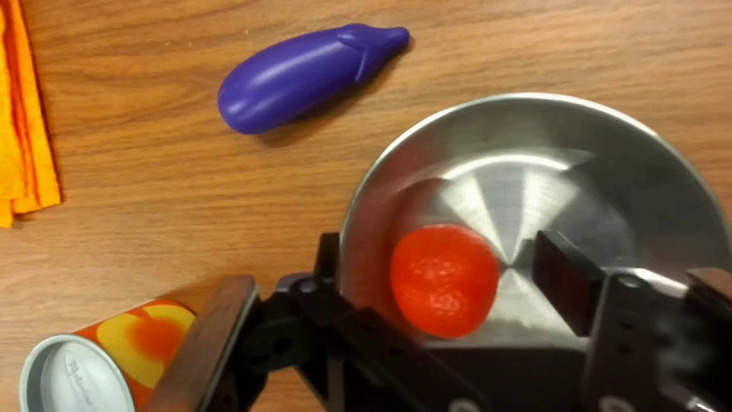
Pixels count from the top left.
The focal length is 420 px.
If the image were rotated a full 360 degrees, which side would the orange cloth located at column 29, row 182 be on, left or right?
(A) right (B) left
B
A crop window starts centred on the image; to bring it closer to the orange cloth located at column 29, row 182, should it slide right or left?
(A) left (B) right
A
